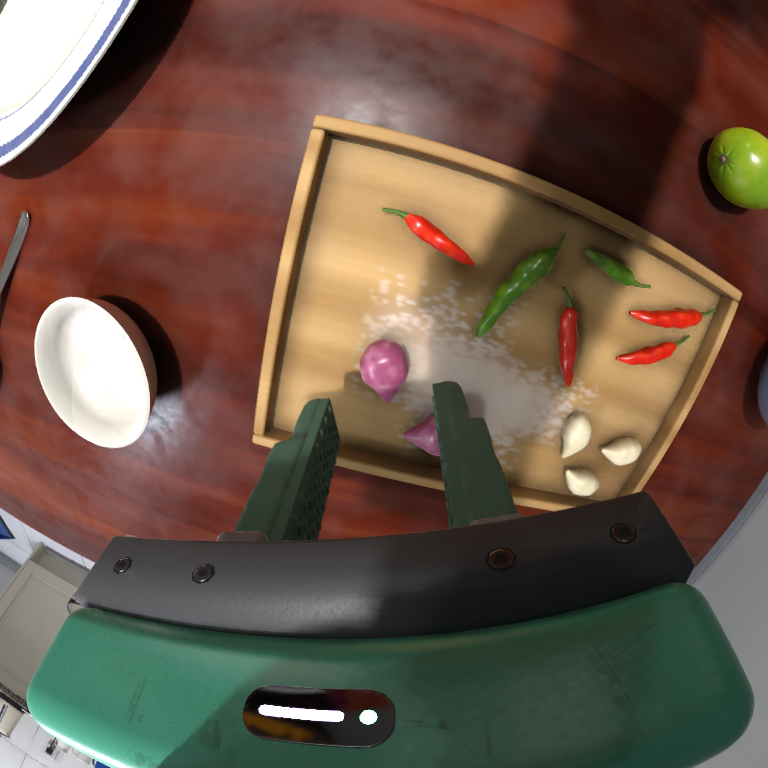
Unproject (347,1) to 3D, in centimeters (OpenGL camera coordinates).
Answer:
(-1.9, 19.4, -13.5)

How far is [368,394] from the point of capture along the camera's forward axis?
0.22 m

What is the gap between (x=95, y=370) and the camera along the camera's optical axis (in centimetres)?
22.2

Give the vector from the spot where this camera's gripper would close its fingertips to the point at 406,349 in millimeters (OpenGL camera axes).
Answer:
(12, 29, -57)

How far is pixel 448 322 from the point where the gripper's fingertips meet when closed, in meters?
0.07

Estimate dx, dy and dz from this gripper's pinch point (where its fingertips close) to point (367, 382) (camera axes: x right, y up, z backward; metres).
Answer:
(-0.008, 0.012, -0.046)

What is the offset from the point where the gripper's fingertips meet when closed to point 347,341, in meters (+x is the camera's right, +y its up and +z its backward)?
(-0.020, 0.034, -0.056)

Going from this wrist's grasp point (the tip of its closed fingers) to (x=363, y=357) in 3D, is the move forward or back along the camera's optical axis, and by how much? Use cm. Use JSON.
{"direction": "forward", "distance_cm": 4.4}

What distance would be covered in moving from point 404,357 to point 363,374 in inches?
0.87

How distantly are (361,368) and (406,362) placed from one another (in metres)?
0.02

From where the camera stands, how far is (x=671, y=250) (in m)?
0.16

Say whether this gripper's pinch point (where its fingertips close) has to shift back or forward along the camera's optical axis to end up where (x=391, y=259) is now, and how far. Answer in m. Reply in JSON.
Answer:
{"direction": "forward", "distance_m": 0.037}

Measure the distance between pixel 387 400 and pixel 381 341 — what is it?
0.03 meters

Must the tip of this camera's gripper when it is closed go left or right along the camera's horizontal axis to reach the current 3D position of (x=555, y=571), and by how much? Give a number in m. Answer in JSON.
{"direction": "right", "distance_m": 0.025}

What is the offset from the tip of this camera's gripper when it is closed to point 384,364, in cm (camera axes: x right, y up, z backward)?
(0.0, 2.1, -3.9)

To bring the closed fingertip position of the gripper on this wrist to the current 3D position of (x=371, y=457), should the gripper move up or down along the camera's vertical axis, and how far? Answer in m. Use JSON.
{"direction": "down", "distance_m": 0.032}

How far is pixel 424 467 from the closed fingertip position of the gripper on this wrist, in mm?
97

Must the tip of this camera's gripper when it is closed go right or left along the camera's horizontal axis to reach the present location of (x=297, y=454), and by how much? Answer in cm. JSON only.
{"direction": "left", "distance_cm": 2.6}

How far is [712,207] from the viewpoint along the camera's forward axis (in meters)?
0.17

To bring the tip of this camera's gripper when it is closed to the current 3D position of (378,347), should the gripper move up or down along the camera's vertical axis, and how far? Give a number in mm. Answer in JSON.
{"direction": "up", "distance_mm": 29}
